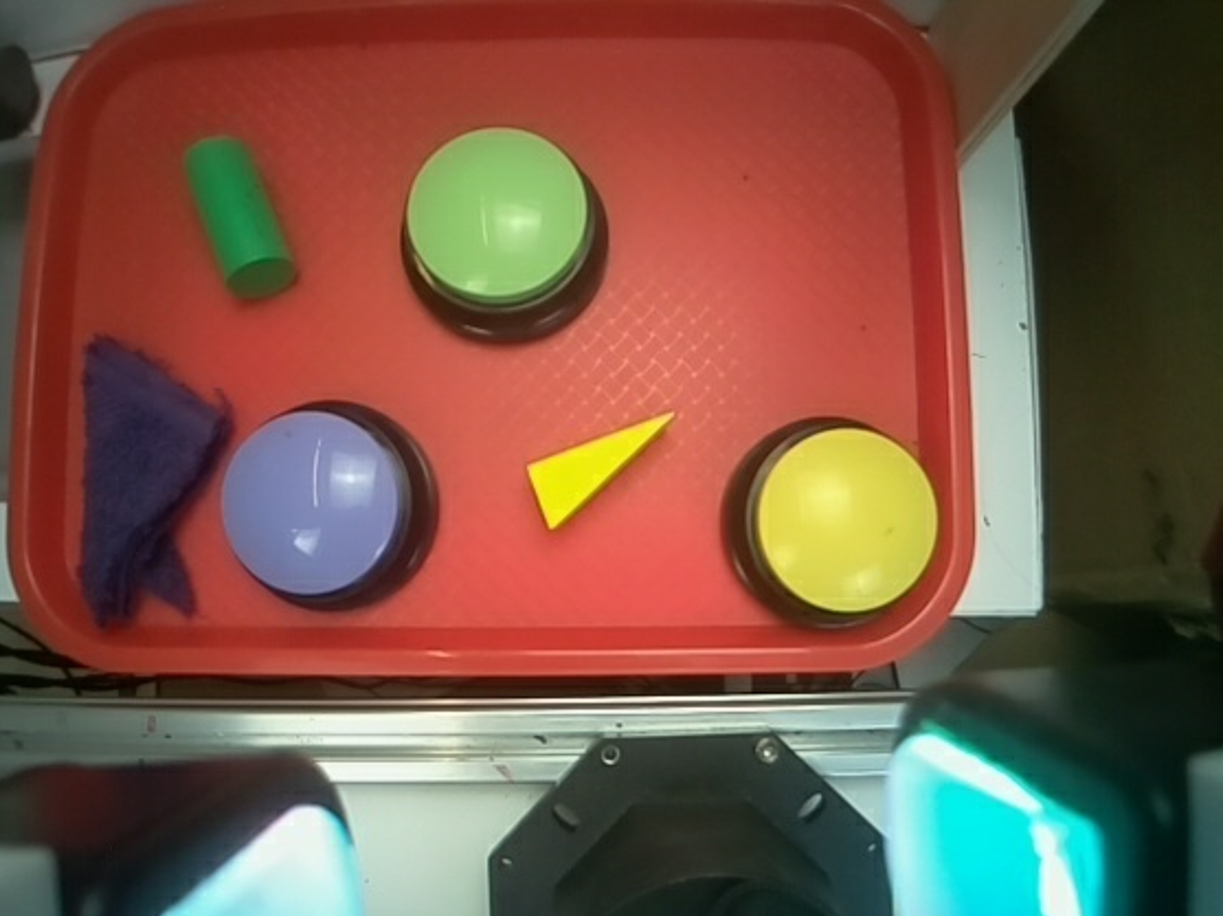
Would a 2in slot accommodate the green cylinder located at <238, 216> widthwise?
Yes

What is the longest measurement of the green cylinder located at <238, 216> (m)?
Somewhere around 0.066m.

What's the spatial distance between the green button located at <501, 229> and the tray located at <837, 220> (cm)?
Estimated: 14.4cm.

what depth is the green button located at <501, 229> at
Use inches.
Its depth is about 10.3in.

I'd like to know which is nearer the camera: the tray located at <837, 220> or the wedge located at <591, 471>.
It's the wedge.

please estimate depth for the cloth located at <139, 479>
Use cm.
Around 28.2cm.

